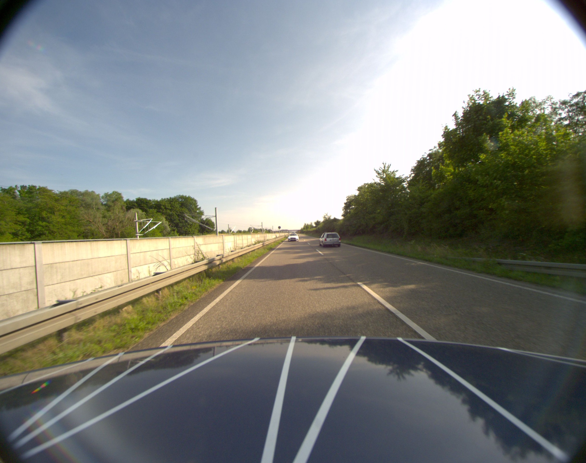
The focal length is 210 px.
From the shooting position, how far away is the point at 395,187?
76.3 ft

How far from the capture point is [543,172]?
304 inches

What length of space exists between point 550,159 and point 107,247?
23777 mm

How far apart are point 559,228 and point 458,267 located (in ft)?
13.6

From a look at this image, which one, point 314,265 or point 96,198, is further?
point 96,198

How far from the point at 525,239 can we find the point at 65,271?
72.7 ft

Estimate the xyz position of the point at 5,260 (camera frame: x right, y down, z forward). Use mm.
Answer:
(-11676, 1080, 8309)

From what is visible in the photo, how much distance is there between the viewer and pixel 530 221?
8818 mm

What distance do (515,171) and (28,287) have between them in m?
22.5

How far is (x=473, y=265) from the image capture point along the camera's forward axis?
299 inches

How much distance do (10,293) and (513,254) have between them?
21.1 meters

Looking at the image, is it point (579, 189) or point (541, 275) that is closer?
point (541, 275)

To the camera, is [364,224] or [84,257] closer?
[84,257]

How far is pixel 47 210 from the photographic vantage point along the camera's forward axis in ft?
179

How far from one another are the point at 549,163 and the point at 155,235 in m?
84.5

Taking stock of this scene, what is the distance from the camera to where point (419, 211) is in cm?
1785

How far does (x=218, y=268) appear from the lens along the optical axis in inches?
345

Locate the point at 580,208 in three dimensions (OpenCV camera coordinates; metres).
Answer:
(10.16, -0.90, 7.31)

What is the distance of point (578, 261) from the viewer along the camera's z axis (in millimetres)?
6849

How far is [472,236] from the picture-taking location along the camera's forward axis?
42.0ft

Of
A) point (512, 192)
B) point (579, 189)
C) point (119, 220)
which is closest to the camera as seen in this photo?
point (579, 189)

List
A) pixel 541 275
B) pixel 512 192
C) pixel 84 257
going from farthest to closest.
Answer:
pixel 84 257, pixel 512 192, pixel 541 275

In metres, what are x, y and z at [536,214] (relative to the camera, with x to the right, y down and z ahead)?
(10.00, -0.79, 8.50)
